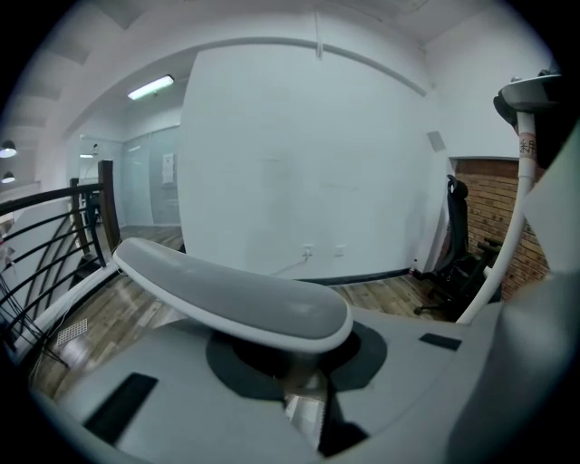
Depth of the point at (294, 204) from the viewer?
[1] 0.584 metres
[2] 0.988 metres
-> 2
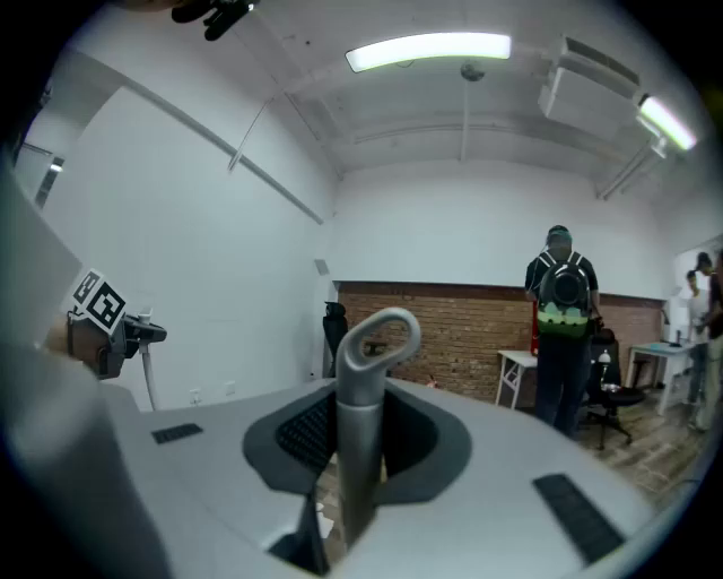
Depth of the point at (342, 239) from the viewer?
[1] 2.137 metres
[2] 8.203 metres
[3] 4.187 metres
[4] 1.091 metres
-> 1
